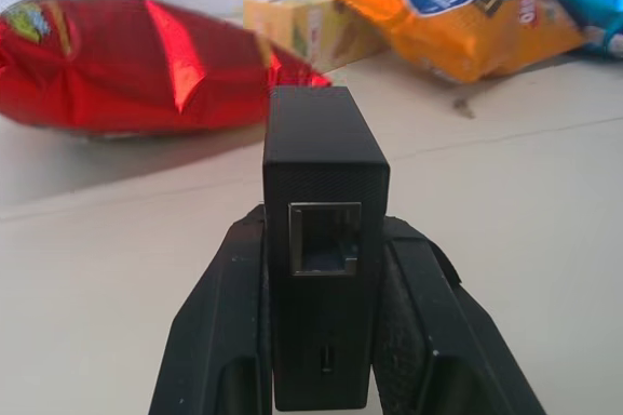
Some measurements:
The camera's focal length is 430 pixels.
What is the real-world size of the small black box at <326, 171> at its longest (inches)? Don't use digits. Three inches.
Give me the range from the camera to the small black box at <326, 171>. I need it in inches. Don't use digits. Three inches.
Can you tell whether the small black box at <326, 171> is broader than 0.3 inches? Yes.
